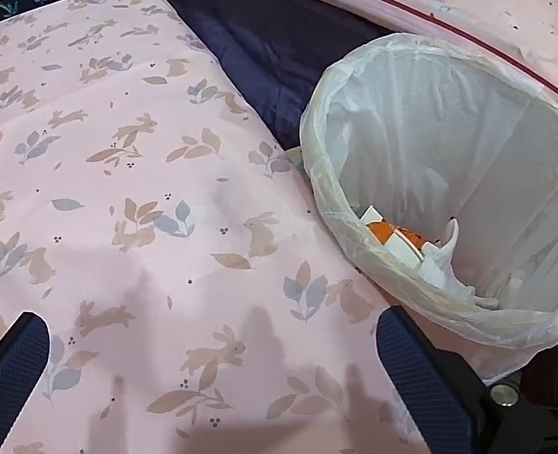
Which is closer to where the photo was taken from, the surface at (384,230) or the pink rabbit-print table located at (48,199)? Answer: The pink rabbit-print table located at (48,199)
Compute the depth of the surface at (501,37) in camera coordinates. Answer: ~30.0 cm
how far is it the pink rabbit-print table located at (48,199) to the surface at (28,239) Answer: ~2.9 cm
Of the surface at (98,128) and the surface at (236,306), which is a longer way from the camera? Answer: The surface at (98,128)
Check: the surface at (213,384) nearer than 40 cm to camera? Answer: Yes
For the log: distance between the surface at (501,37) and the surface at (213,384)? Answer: ~35.2 cm
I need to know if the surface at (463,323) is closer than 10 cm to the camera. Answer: No
